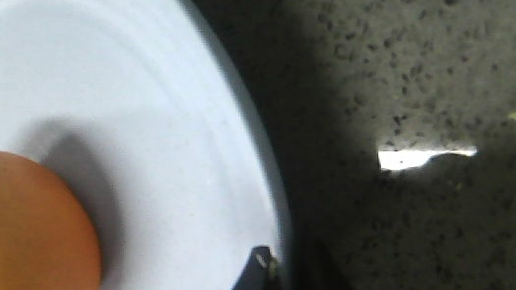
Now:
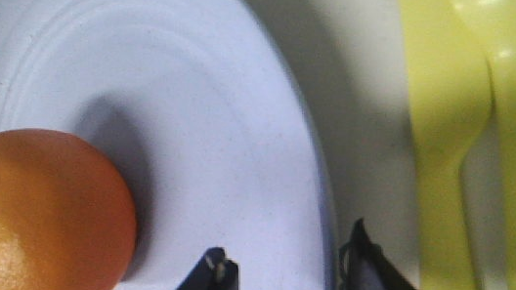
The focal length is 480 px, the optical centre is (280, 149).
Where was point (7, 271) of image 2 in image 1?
out of view
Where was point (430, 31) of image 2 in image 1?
out of view
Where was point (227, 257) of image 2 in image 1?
on the gripper
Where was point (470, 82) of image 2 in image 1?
out of view
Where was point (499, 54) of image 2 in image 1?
out of view
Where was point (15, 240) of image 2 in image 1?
out of view
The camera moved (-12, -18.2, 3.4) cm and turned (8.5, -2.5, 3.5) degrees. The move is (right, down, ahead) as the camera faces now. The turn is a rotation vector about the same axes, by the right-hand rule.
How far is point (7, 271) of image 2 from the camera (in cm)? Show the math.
In image 1: out of view, so can't triangulate
Depth ≈ 15.1 cm
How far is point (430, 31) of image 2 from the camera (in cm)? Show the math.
In image 1: out of view, so can't triangulate
Depth ≈ 13.3 cm
